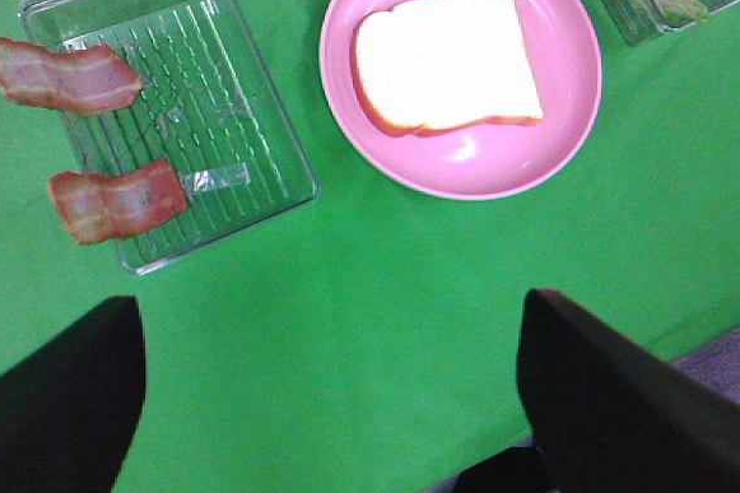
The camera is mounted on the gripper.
Operator: In an upside-down mirrored copy of this picture, flipped only top to bottom, which half holds the part of the plate at (489, 161): right or left?
(A) right
(B) left
Robot: A
Operator: For the plate at (489, 161) to come early in a sideways sweep across the picture, which side should the sweep start on, right or left?
(A) right
(B) left
Robot: A
